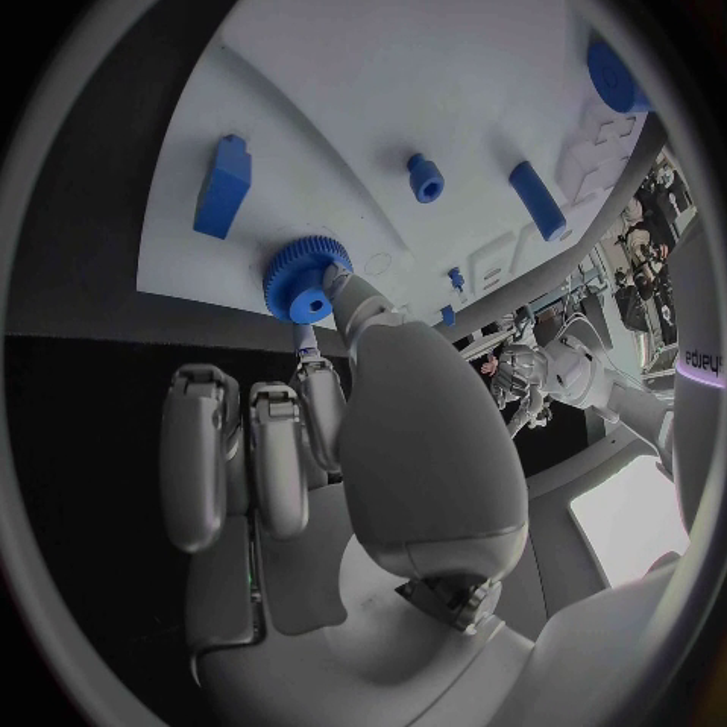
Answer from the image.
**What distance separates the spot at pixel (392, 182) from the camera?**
approximately 8.6 centimeters

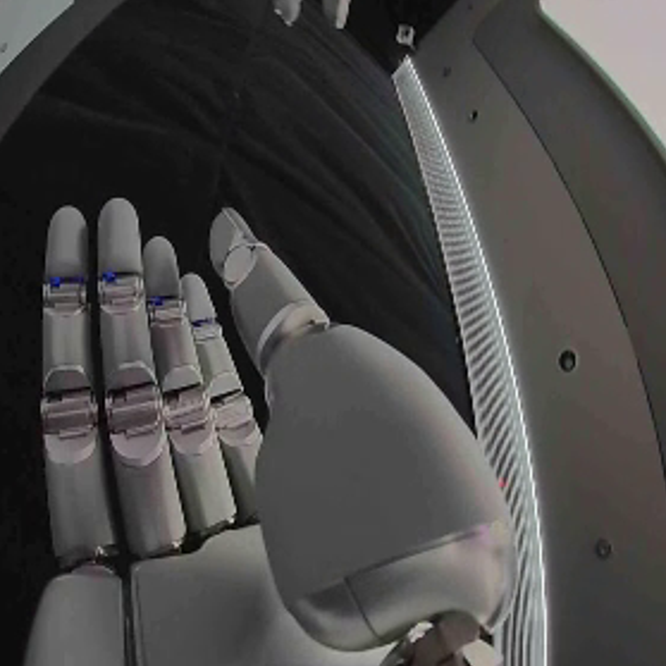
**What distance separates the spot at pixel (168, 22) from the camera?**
approximately 73.5 centimeters

